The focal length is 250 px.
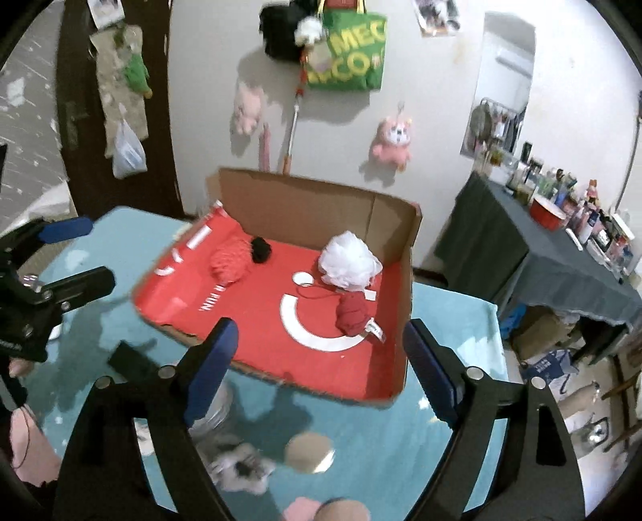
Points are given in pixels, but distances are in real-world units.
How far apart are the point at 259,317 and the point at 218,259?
10.9 centimetres

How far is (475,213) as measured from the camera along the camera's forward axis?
2.974ft

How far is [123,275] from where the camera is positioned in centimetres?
36.0

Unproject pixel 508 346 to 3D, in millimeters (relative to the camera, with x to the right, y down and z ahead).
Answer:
(1093, 524, 1050)

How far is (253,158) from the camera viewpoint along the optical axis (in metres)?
1.309

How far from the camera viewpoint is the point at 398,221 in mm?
375

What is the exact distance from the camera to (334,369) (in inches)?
11.19

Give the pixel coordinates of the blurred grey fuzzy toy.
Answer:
[241, 467]

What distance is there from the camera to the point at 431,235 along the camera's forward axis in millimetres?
1295

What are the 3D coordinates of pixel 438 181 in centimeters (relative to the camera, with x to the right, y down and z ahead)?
(59.9, -37.1, 109.9)

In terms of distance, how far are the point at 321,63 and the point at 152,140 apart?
113.2 cm

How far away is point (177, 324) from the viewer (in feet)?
0.988

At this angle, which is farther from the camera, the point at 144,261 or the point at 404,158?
the point at 404,158

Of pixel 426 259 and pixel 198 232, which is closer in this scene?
pixel 198 232

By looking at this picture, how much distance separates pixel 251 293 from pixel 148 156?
1.438 meters

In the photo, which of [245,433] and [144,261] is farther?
[144,261]

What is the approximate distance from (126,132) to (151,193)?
52.4 centimetres

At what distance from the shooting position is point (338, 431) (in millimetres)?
225
